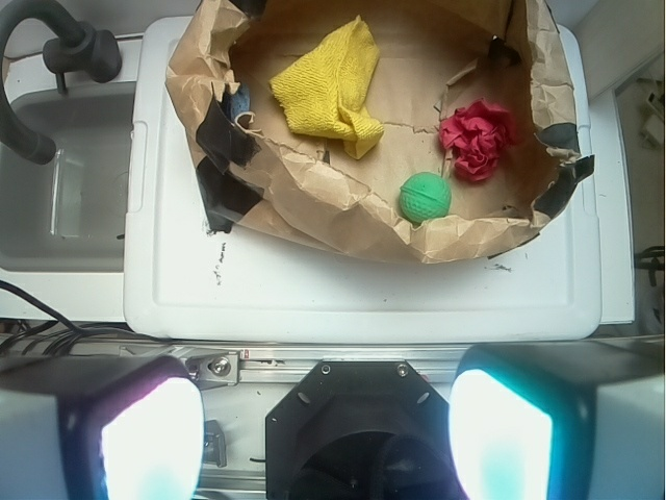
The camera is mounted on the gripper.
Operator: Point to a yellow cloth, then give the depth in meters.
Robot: (328, 88), 0.26 m
